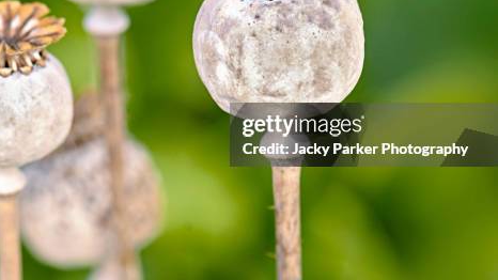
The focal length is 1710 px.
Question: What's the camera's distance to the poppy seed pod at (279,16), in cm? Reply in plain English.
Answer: The poppy seed pod at (279,16) has a depth from the camera of 36.2 cm.

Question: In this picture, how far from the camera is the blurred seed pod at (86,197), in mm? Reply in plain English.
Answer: The estimated depth of the blurred seed pod at (86,197) from the camera is 501 mm.

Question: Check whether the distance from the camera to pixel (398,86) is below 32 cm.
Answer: no

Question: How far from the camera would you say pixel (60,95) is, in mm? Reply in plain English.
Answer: Pixel (60,95) sits 401 mm from the camera.

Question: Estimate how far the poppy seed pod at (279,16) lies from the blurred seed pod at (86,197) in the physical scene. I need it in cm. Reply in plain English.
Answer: As the crow flies, the blurred seed pod at (86,197) to the poppy seed pod at (279,16) is 15.5 cm.

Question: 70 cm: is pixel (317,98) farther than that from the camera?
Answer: no

